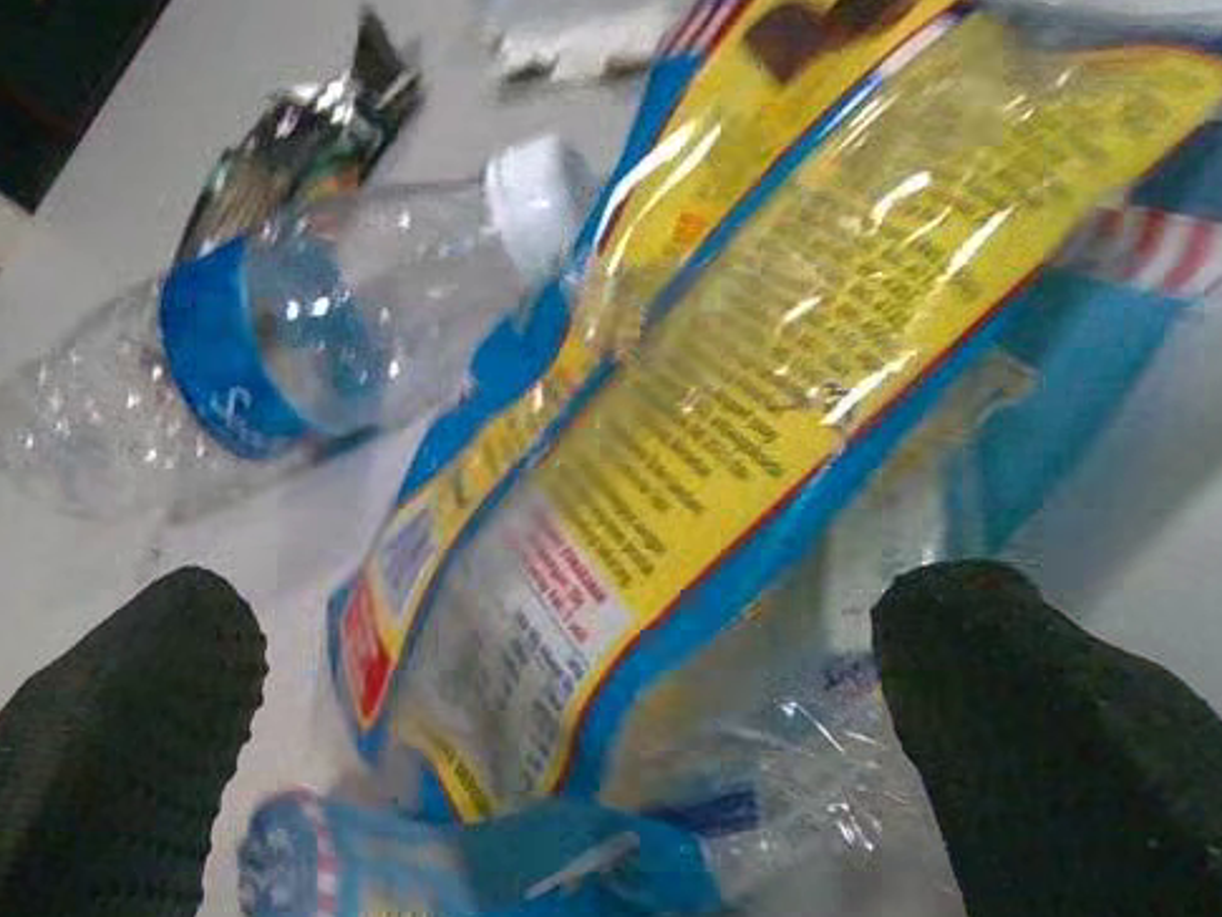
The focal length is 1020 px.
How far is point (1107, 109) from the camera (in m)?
0.107
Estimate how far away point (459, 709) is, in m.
0.144
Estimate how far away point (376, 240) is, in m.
0.211
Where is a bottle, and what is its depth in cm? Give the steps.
Pixel: (323, 328)
Edges: (257, 232), (347, 440)
Size in the image = sqrt((347 - 257)**2 + (440 - 232)**2) = 227 px
Real size ~ 4.8 cm
Depth = focal length * real size / size in the image = 1020 * 4.8 / 227 = 21.6 cm
